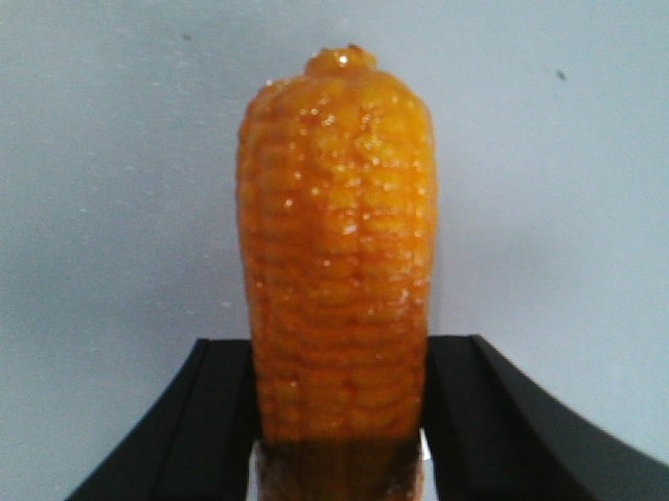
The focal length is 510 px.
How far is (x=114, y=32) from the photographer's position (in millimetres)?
139

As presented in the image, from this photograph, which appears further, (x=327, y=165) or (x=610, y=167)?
(x=610, y=167)

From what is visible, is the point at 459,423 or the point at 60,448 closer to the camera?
the point at 459,423

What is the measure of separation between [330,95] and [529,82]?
0.267ft

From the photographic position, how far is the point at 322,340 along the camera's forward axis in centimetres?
9.2

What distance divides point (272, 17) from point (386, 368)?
3.90 inches

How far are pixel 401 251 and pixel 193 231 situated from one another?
0.07m

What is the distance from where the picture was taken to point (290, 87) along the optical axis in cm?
9.1

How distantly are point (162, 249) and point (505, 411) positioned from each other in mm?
99

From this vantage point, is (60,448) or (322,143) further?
(60,448)

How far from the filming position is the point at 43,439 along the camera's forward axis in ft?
0.48

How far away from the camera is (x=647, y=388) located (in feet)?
0.51

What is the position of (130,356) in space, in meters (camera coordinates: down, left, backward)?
(0.033, 0.057, -0.146)

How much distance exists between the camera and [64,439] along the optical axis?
148mm

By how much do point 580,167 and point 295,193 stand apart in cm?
9.8

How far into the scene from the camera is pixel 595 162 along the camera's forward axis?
14.7cm

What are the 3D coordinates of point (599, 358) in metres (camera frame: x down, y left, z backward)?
(0.035, -0.079, -0.153)

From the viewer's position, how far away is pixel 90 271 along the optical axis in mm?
144

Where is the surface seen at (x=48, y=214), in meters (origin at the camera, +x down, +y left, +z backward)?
(-0.007, 0.077, -0.142)

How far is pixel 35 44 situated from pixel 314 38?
0.244 ft

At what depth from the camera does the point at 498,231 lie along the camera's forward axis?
0.15 metres
